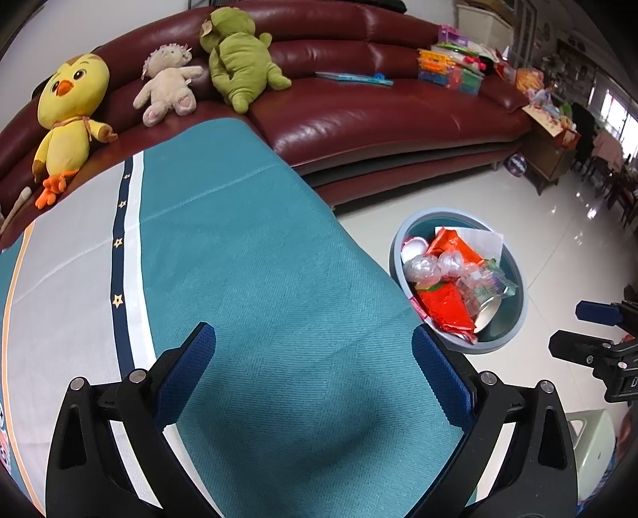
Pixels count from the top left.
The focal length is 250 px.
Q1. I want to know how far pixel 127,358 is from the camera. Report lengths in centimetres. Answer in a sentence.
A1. Pixel 127,358 sits 16.2 cm from the camera.

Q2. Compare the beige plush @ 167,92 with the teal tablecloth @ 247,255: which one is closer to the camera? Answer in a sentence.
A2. Of the two, the beige plush @ 167,92 and the teal tablecloth @ 247,255, the one nearest the camera is the teal tablecloth.

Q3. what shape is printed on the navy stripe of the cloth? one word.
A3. stars

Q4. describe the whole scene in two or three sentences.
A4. black gripper fingers with blue pads reach in over a surface covered by a teal, grey and white cloth. behind it is a curved dark red sofa with yellow, pale and green plush toys on the left and a pile of colorful items on the right. a grey-blue bin holding wrappers and clear plastic sits on the shiny tiled floor, and more furniture is visible near a bright window in the back.

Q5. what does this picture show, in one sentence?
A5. a robot's grippers over a cloth-covered surface in a living room, with plush toys on a leather sofa and a bin of trash on the floor.

